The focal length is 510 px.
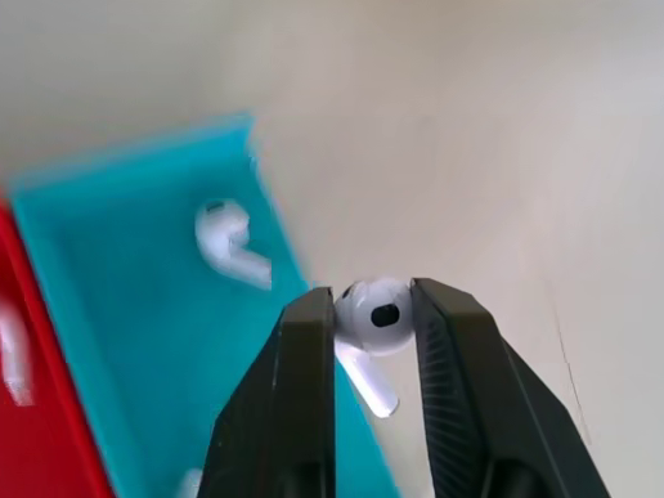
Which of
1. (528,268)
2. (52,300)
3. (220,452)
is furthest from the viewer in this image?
(528,268)

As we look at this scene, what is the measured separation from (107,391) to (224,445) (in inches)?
4.26

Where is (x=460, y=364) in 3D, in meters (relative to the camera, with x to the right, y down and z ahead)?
(0.017, 0.016, 0.068)

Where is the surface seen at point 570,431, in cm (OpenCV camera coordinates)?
(3.0, 2.3, 6.3)

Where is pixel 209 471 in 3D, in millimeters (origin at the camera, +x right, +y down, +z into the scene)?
(-15, 27, 62)

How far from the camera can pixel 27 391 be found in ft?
0.507

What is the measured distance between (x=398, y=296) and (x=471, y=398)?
3.6cm

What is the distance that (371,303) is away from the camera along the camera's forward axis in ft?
0.322

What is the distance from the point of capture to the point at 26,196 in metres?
0.152

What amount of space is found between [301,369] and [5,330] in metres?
0.127

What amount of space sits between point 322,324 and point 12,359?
0.123 m

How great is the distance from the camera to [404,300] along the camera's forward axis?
0.098 meters

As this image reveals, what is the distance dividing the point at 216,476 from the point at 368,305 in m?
0.046

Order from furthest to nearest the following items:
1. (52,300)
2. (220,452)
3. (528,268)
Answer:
(528,268)
(52,300)
(220,452)

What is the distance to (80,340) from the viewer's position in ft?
0.504

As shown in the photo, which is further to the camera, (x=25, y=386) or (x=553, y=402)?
(x=25, y=386)

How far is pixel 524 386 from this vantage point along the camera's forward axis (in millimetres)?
66

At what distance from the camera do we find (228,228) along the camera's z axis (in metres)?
0.170

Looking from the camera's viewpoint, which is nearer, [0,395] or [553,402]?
[553,402]

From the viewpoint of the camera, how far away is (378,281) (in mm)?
102

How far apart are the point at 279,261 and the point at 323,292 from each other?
0.305 ft

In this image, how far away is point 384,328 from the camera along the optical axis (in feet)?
0.323

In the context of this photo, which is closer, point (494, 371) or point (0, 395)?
point (494, 371)
